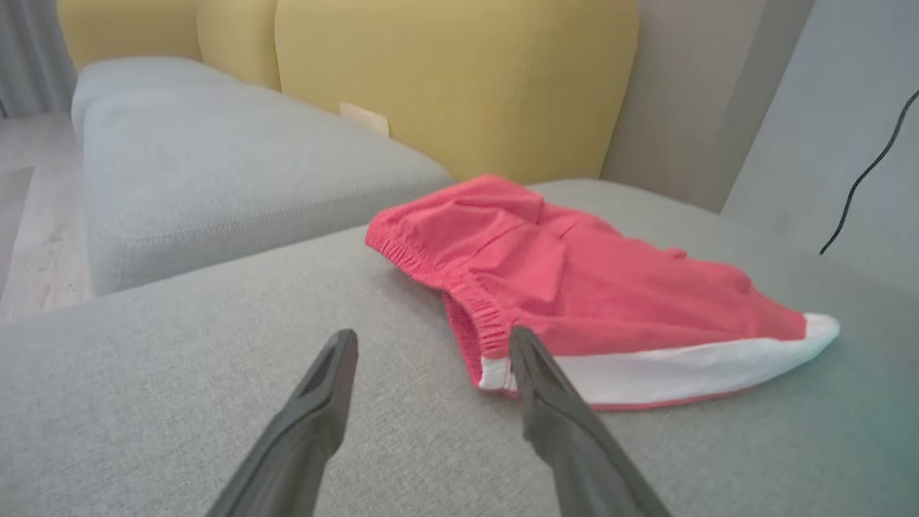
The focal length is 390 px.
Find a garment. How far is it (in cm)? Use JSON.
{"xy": [664, 334], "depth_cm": 20.9}
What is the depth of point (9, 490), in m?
0.156
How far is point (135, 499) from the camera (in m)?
0.158
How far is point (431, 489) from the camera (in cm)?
17.0
